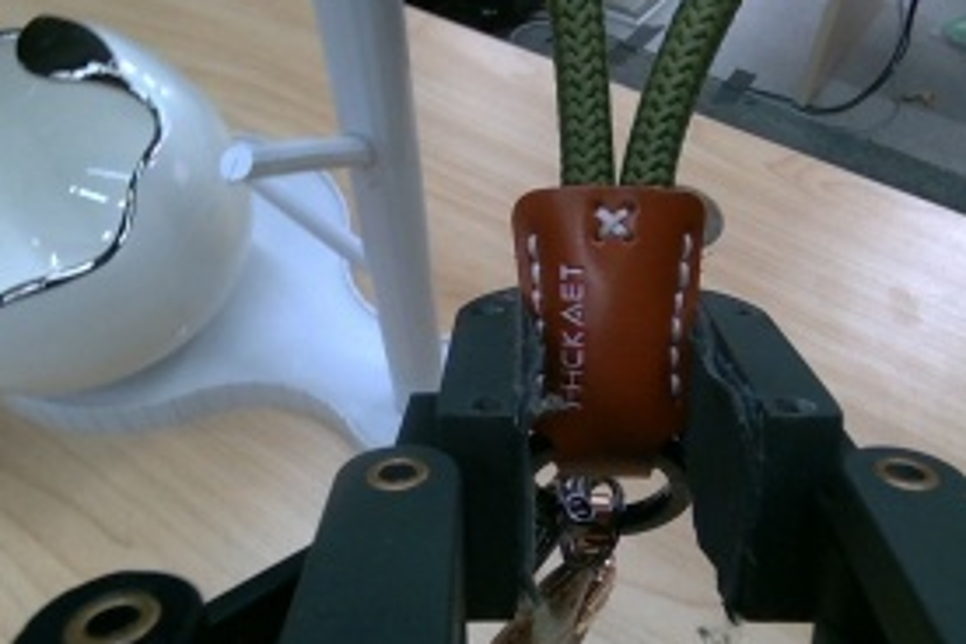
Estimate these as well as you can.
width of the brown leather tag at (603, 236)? roughly 0.018 m
